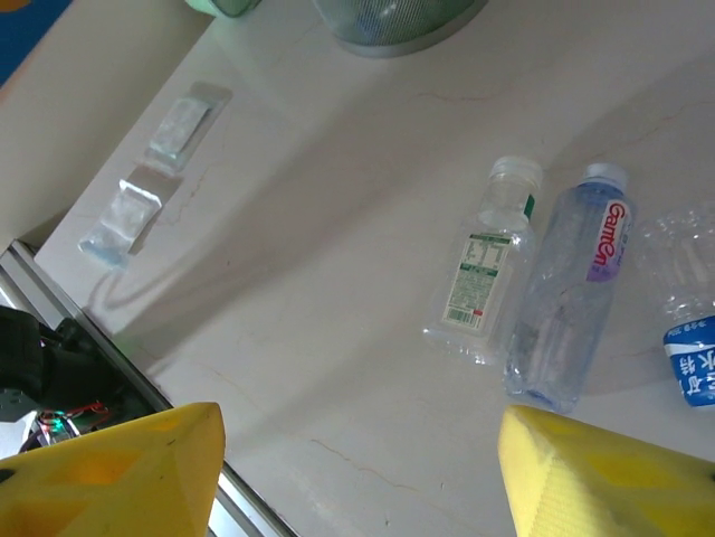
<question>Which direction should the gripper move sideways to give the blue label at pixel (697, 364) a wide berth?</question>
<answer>Left</answer>
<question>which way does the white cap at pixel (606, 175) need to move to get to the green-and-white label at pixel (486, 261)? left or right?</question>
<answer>Left</answer>
